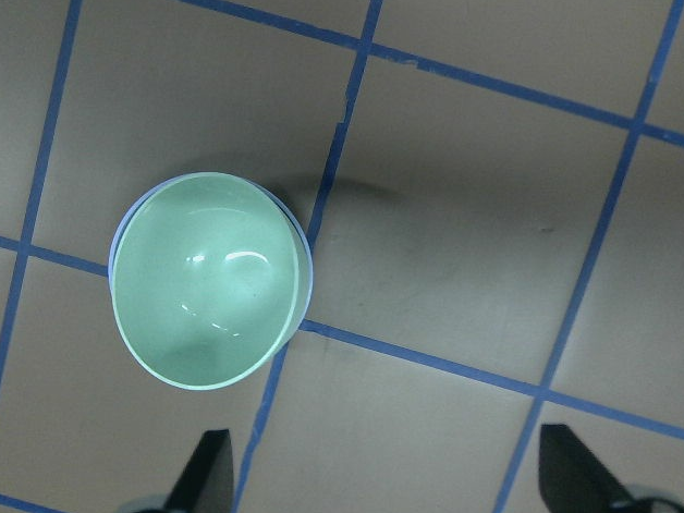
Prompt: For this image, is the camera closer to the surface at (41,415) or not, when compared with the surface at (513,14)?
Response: no

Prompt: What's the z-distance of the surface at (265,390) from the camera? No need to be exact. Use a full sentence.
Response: The surface at (265,390) has a depth from the camera of 446 mm.

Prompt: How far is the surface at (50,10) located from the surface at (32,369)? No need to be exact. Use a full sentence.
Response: A string stretched from the surface at (50,10) to the surface at (32,369) would measure 302 mm.

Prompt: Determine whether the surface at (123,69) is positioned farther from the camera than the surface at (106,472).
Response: no

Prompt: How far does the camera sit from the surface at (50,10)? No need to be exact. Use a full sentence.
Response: From the look of it, the surface at (50,10) is 400 mm from the camera.

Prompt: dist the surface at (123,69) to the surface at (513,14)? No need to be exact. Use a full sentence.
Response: Going straight from the surface at (123,69) to the surface at (513,14) covers 307 mm.

